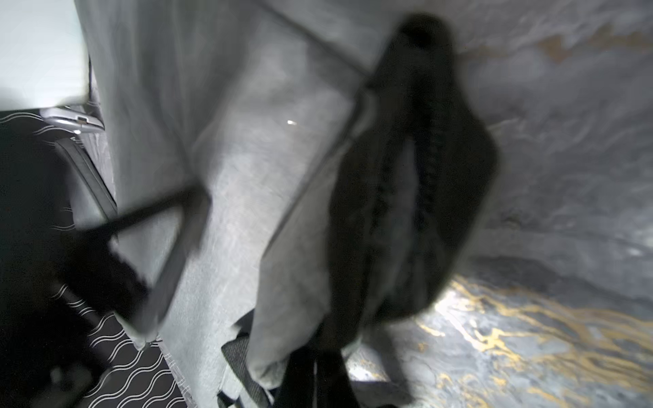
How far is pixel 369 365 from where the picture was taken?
125 millimetres

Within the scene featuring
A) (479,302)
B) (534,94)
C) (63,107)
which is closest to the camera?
(534,94)

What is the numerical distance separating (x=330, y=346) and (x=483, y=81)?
90mm

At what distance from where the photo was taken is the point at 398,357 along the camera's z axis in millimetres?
113

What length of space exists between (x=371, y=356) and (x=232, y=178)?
11.5cm

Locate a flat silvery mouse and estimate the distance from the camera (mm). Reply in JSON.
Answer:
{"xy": [70, 119], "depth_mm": 299}

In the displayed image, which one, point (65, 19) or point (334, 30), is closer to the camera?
point (334, 30)

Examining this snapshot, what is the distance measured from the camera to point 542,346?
0.249 ft

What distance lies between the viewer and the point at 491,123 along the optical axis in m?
0.067

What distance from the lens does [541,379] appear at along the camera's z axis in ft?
0.260

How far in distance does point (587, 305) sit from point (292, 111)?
0.364 feet

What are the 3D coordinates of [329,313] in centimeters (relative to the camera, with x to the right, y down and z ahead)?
(0.4, 4.1, 9.1)

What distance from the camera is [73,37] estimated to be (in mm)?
242

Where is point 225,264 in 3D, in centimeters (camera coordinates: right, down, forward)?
(-6.1, 3.7, 14.8)

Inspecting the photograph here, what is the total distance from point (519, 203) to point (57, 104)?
0.480 meters

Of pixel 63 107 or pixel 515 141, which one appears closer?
pixel 515 141

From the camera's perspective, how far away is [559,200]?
64 mm

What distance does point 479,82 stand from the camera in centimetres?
6.6
